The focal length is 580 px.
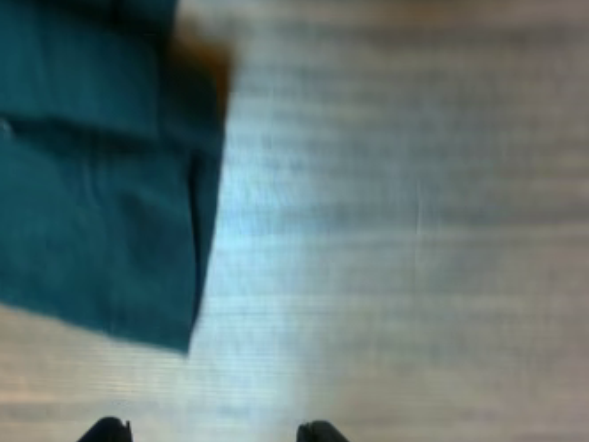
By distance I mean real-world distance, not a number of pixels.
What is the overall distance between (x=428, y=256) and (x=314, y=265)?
0.097 feet

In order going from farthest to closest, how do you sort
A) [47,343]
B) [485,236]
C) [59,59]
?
1. [47,343]
2. [485,236]
3. [59,59]

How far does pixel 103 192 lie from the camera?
147mm

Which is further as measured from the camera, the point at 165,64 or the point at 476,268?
the point at 476,268

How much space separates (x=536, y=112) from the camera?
13.2 cm

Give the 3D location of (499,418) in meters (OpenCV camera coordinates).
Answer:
(0.066, 0.064, 0.195)

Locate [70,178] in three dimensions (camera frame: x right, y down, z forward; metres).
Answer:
(-0.058, -0.011, 0.144)

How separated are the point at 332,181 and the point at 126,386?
0.374 feet

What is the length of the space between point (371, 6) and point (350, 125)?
0.027 meters

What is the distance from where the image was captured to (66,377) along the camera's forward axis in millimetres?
202

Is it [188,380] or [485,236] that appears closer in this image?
[485,236]

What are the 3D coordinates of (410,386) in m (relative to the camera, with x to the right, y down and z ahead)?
(0.036, 0.053, 0.189)

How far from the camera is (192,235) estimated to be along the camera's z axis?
156mm

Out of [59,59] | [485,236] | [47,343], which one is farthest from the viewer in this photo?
[47,343]

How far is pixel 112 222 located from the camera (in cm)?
15.3

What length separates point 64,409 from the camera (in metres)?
0.215

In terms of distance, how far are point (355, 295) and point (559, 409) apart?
0.078 meters

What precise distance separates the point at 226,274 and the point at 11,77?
0.255 ft

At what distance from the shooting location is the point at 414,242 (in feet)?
0.507

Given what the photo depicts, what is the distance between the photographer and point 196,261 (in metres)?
0.162

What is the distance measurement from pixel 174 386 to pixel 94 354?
0.100ft

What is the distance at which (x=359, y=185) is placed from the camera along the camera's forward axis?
0.145 metres

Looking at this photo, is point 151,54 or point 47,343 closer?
point 151,54
